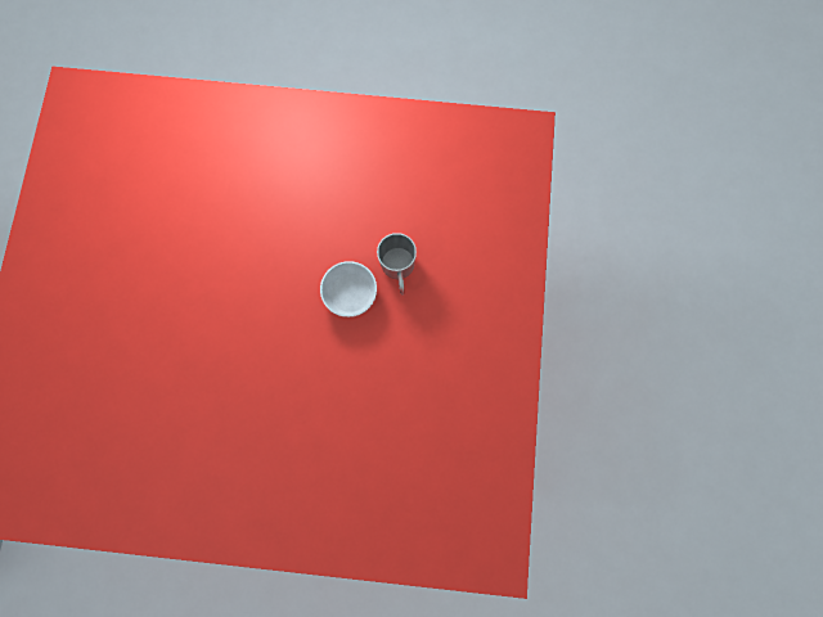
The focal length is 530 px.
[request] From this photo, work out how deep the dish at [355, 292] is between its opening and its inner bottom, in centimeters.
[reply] 3.8 cm
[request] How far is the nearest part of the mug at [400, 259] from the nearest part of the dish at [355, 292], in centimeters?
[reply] 2.4 cm
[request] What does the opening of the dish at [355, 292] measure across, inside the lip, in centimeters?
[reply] 11.0 cm
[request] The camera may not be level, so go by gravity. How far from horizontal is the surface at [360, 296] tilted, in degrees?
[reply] 1°
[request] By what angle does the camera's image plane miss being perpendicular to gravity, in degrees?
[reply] 10°
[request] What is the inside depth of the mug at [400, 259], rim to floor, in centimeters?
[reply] 8.3 cm
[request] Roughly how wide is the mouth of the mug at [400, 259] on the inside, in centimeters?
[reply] 7.4 cm
